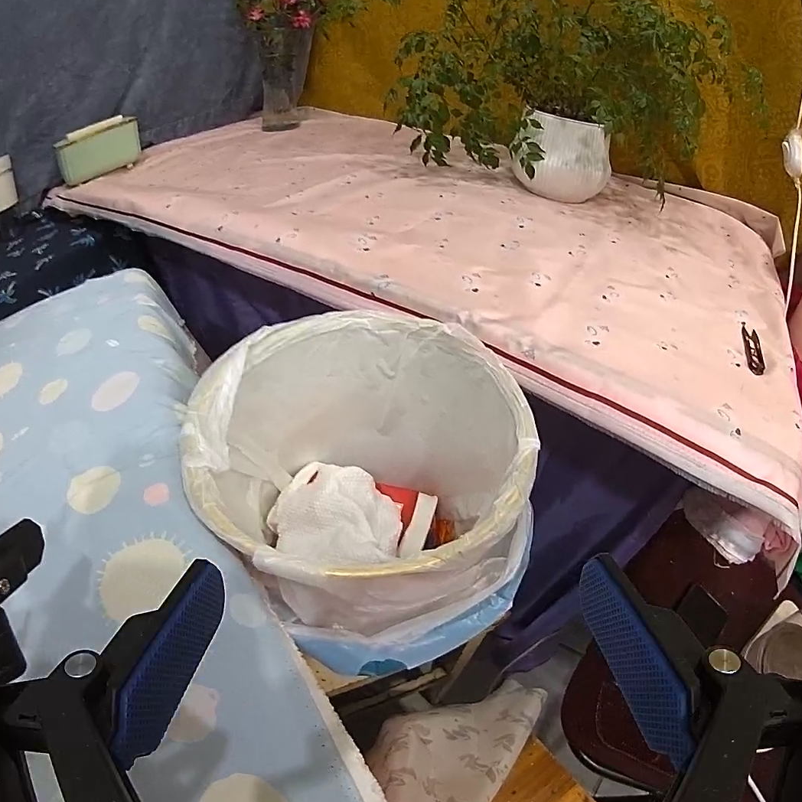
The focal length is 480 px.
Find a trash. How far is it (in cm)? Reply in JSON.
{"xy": [340, 519], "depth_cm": 39.2}
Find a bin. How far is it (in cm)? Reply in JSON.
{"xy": [516, 435], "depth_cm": 32.6}
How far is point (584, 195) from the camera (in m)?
0.612
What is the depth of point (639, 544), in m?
0.578
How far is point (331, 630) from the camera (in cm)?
29.7
